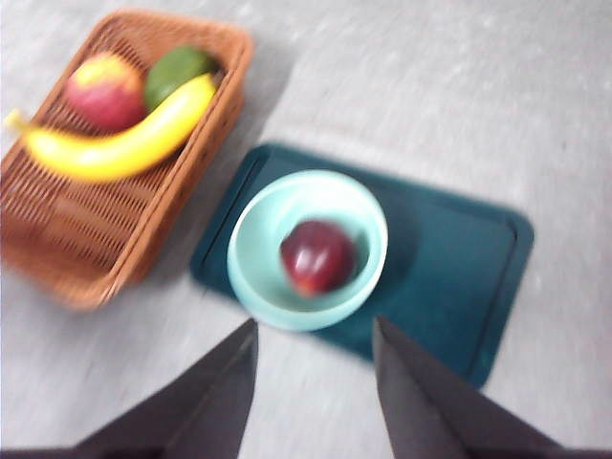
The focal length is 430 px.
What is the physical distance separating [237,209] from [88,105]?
171 millimetres

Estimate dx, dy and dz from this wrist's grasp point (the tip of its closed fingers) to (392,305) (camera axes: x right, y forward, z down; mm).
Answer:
(63, 225, 33)

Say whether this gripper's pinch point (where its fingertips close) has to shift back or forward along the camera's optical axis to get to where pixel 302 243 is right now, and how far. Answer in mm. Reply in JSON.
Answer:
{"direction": "forward", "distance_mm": 198}

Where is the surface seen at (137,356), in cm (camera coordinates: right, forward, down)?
(-15.5, 38.1, 11.2)

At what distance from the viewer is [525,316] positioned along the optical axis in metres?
0.325

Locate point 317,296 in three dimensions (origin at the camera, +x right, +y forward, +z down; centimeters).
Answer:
(0.3, 33.9, 5.4)

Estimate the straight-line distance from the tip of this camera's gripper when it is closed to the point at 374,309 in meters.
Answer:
0.235

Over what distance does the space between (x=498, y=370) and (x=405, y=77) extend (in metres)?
0.278

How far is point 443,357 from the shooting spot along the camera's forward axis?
0.324 m

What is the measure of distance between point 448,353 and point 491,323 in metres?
0.039

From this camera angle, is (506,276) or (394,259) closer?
(506,276)

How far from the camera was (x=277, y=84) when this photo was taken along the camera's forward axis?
0.456m

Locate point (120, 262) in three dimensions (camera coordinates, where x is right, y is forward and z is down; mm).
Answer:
(-153, 343, 27)

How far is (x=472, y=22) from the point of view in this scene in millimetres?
431

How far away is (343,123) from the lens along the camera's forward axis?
42.1 cm

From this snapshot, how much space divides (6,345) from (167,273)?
173mm

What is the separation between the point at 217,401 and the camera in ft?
0.282

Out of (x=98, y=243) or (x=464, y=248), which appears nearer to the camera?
(x=464, y=248)

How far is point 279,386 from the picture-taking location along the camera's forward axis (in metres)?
0.346

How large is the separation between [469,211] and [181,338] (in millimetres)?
270

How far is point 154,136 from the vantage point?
397mm

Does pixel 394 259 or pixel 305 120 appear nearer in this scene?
pixel 394 259

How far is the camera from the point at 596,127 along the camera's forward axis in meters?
0.366

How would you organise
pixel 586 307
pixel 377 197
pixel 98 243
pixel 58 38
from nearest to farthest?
pixel 586 307 < pixel 377 197 < pixel 98 243 < pixel 58 38

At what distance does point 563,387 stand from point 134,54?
0.513 m

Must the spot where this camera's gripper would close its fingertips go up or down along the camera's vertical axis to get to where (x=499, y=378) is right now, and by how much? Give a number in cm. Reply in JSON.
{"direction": "down", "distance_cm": 7.9}

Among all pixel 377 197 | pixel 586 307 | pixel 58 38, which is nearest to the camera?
pixel 586 307
